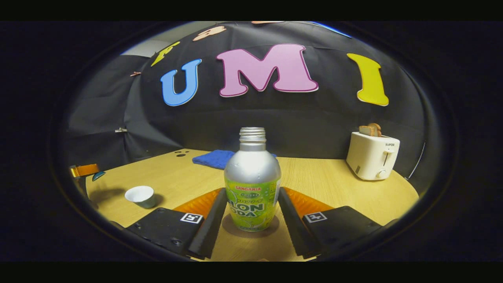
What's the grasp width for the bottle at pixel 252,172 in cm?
The real width of the bottle at pixel 252,172 is roughly 5.5 centimetres.

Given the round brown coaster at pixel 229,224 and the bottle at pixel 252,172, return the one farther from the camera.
Of the two, the round brown coaster at pixel 229,224 and the bottle at pixel 252,172, the farther is the round brown coaster.

